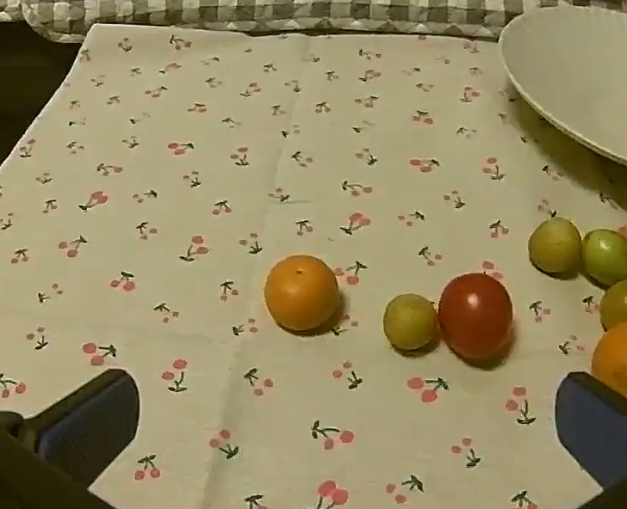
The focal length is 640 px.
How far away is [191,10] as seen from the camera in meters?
0.485

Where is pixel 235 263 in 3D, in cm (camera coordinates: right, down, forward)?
(-4.0, 0.5, 32.6)

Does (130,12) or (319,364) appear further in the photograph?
(130,12)

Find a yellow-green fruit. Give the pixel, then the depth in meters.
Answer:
[410,321], 0.274 meters

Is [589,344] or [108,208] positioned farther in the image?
[108,208]

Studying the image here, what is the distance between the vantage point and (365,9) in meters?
0.475

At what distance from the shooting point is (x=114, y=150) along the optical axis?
0.394 meters

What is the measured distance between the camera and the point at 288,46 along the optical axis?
476 mm

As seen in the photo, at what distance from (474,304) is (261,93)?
0.781ft

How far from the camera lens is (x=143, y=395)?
0.891 feet

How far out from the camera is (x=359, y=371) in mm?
279

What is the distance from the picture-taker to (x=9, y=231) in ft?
1.126

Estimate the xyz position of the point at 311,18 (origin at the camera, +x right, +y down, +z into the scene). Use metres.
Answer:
(-0.003, -0.184, 0.477)

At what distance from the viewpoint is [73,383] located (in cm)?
27.6

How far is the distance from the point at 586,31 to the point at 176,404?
391 millimetres

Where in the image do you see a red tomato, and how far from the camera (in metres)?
(474, 315), 0.267 metres

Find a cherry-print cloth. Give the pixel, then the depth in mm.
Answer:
[270,131], 404 mm

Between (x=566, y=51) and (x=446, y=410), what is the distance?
0.295m

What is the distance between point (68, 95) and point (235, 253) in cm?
21.6

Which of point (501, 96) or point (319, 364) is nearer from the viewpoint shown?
point (319, 364)
